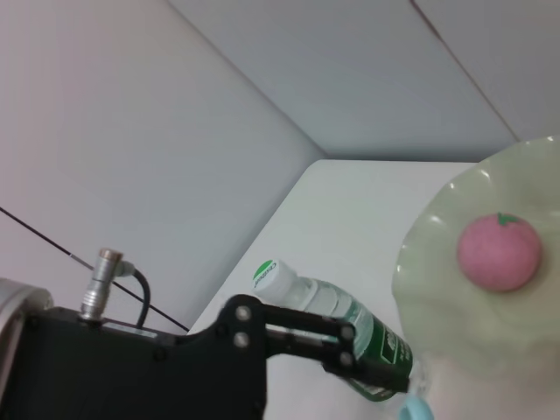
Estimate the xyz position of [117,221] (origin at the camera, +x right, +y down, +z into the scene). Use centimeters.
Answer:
(-24.9, 1.5, 78.9)

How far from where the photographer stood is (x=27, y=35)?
27.74 inches

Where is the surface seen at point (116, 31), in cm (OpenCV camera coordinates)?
(-23.8, -25.4, 75.2)

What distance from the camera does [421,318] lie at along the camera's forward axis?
44.1 cm

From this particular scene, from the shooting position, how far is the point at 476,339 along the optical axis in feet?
1.392

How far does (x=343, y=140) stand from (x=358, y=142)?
32 mm

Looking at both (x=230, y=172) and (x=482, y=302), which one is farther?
(x=230, y=172)

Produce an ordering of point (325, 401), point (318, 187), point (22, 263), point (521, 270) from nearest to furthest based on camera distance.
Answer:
point (521, 270), point (325, 401), point (22, 263), point (318, 187)

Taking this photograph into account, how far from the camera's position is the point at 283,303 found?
0.396 meters

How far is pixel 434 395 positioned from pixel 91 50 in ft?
2.036

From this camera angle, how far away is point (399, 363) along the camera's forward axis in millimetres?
427

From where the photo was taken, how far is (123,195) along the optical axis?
0.787 metres

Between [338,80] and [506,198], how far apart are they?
263mm

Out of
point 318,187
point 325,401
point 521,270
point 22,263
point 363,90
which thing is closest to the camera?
point 521,270

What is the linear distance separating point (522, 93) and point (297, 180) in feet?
1.568

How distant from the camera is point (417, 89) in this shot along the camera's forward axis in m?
0.562

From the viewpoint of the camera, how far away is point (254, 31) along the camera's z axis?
682 mm

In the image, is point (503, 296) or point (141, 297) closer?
point (503, 296)

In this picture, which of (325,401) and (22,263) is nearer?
(325,401)

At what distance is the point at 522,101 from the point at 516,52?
0.200 ft

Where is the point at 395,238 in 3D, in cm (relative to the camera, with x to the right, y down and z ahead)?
(12.6, 3.1, 60.7)

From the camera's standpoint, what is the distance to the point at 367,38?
1.771 feet

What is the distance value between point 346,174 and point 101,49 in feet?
1.277
